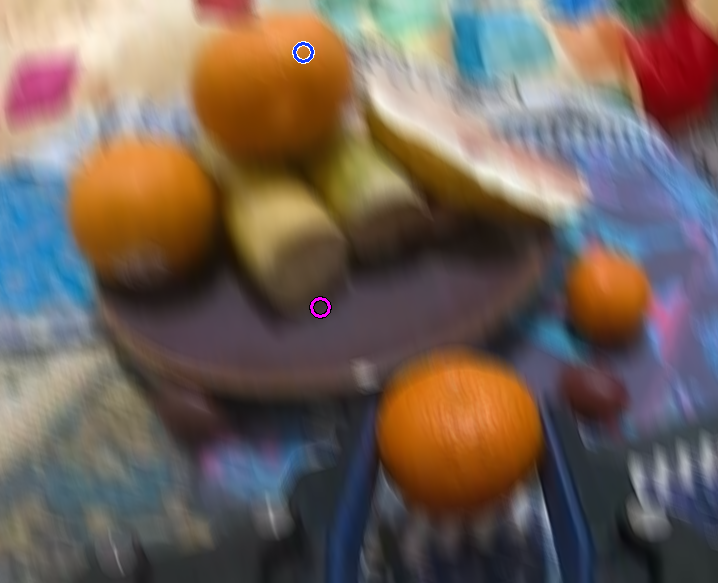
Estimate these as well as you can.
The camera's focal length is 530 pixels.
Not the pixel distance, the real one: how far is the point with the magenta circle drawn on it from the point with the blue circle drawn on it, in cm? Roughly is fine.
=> 9 cm
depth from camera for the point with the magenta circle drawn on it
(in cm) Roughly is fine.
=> 20 cm
